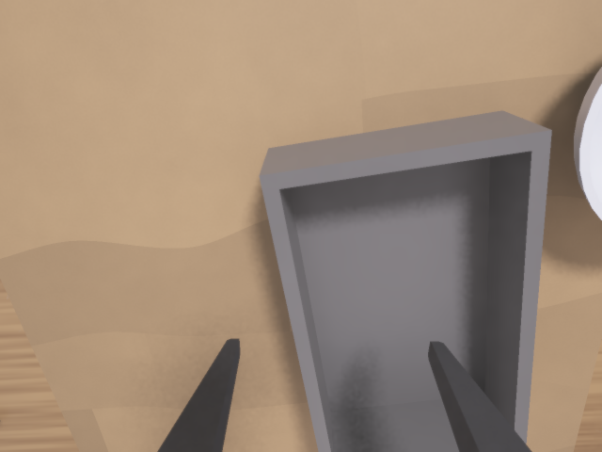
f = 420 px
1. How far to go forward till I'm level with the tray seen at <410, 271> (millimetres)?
~54 millimetres
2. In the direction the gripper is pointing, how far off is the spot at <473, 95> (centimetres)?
~5.8 centimetres
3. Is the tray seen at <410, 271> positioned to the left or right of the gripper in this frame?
Right
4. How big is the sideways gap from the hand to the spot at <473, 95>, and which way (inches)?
Right by 2.1 inches
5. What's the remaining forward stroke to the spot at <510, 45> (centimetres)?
~5.8 centimetres
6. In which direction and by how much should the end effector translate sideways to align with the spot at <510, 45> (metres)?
Right by 0.063 metres
